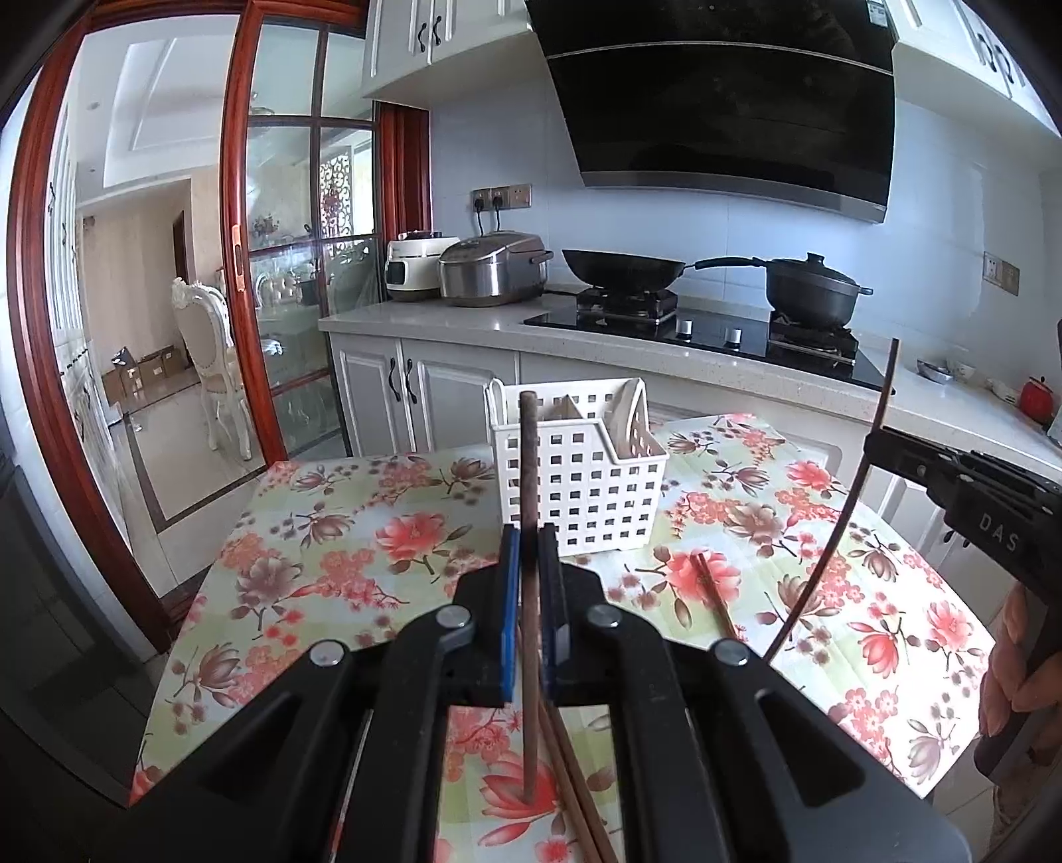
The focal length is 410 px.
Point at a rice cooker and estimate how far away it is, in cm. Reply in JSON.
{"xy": [411, 274], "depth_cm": 126.7}
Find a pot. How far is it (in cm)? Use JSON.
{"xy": [813, 295], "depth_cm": 65.8}
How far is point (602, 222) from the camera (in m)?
1.185
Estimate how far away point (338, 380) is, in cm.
131.1
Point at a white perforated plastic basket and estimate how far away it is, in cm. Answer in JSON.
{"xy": [599, 498], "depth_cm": 34.7}
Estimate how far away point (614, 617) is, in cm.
7.3
